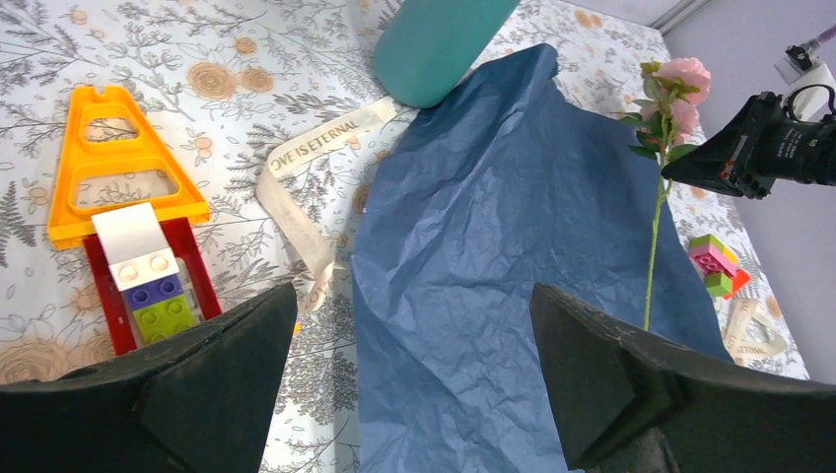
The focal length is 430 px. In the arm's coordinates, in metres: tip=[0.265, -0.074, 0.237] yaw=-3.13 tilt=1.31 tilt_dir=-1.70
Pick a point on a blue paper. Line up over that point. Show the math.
Blue paper: pixel (509, 206)
Where the gripper would land: (289, 364)
Offset right in the picture ≈ 0.216 m
Offset up in the picture ≈ 0.182 m
Picture right, in the arm's axes = (cos(yaw), sin(yaw)) = (cos(-3.13), sin(-3.13)) = (-1.000, -0.012)
Picture up, in the arm's axes = (-sin(yaw), cos(yaw)) = (0.012, -1.000)
Move = offset right × picture right + offset up × picture up = 0.216 × (-1.000, -0.012) + 0.182 × (0.012, -1.000) = (-0.214, -0.185) m
Target = tip + move = (0.265, -0.074) + (-0.214, -0.185) = (0.051, -0.259) m
Distance to move = √((-0.214)² + (-0.185)²) = 0.283 m
Lined up before moving (within 0.02 m)? 0.283 ≥ 0.02, so no
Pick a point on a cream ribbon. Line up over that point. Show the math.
Cream ribbon: pixel (320, 142)
Where the gripper would land: (289, 364)
Offset right in the picture ≈ 0.004 m
Offset up in the picture ≈ 0.209 m
Picture right, in the arm's axes = (cos(yaw), sin(yaw)) = (cos(-3.13), sin(-3.13)) = (-1.000, -0.012)
Picture up, in the arm's axes = (-sin(yaw), cos(yaw)) = (0.012, -1.000)
Move = offset right × picture right + offset up × picture up = 0.004 × (-1.000, -0.012) + 0.209 × (0.012, -1.000) = (-0.001, -0.209) m
Target = tip + move = (0.265, -0.074) + (-0.001, -0.209) = (0.264, -0.283) m
Distance to move = √((-0.001)² + (-0.209)²) = 0.209 m
Lined up before moving (within 0.02 m)? 0.209 ≥ 0.02, so no
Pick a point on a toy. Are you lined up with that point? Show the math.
Toy: pixel (91, 160)
Where the gripper would land: (289, 364)
Offset right in the picture ≈ -0.160 m
Offset up in the picture ≈ 0.129 m
Picture right, in the arm's axes = (cos(yaw), sin(yaw)) = (cos(-3.13), sin(-3.13)) = (-1.000, -0.012)
Picture up, in the arm's axes = (-sin(yaw), cos(yaw)) = (0.012, -1.000)
Move = offset right × picture right + offset up × picture up = -0.160 × (-1.000, -0.012) + 0.129 × (0.012, -1.000) = (0.162, -0.127) m
Target = tip + move = (0.265, -0.074) + (0.162, -0.127) = (0.427, -0.201) m
Distance to move = √(0.162² + (-0.127)²) = 0.206 m
Lined up (within 0.02 m)? 0.206 ≥ 0.02, so no
